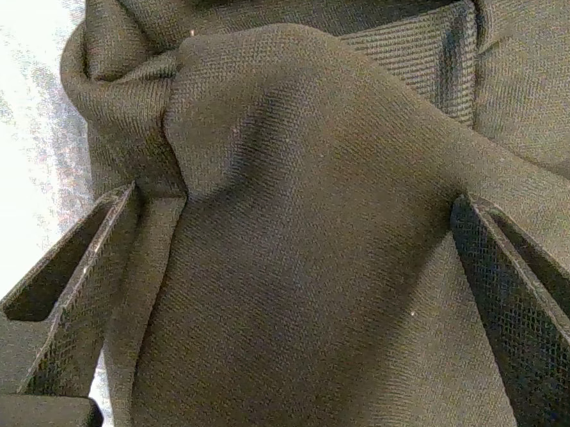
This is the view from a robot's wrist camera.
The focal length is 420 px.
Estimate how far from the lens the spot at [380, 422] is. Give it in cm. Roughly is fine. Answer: Around 14cm.
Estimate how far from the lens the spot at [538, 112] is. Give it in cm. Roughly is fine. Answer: Around 15cm.
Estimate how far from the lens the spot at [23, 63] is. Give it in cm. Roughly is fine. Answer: Around 11cm.
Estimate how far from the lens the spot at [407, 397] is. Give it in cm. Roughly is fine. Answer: Around 14cm.
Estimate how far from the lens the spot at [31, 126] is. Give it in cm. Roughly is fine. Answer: Around 12cm.
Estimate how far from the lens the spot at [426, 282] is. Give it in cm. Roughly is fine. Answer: Around 14cm.
